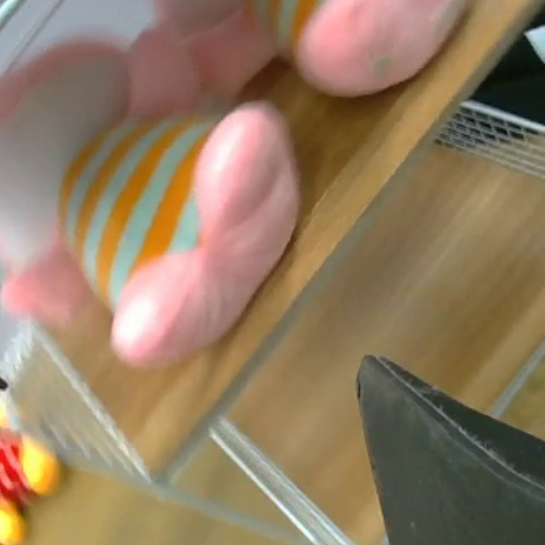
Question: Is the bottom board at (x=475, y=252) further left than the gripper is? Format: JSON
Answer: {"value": false}

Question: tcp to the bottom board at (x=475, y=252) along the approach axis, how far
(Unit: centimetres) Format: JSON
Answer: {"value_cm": 25.1}

